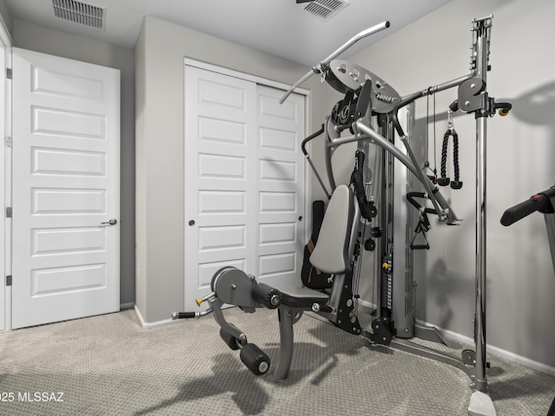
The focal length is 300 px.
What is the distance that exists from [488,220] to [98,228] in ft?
11.1

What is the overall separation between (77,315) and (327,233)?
2481 mm

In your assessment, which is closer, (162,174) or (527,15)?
(527,15)

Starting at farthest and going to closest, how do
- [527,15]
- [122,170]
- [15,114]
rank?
[122,170]
[15,114]
[527,15]

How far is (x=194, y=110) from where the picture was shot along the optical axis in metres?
2.94

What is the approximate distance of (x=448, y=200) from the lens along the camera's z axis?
2413 mm

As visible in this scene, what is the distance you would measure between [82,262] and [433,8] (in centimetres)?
386

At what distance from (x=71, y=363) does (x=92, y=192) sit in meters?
1.54

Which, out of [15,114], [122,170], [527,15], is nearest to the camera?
[527,15]

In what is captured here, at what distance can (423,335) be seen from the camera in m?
2.32

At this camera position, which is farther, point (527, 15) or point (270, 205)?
point (270, 205)

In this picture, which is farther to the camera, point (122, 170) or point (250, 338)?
point (122, 170)

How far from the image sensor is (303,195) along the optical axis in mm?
3661

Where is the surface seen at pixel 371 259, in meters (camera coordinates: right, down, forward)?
(1.00, 0.55, 3.16)

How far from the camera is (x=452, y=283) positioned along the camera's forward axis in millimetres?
2366

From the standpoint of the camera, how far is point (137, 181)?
3.11 meters

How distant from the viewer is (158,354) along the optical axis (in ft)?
7.18

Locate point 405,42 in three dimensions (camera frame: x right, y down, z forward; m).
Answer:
(1.19, -1.54, 2.75)

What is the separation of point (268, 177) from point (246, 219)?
545 mm

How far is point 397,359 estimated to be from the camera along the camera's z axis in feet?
6.64

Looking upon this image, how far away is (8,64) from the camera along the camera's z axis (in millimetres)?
2639

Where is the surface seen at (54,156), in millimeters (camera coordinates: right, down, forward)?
(-2003, -466, 2801)

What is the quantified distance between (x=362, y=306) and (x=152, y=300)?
6.82 ft
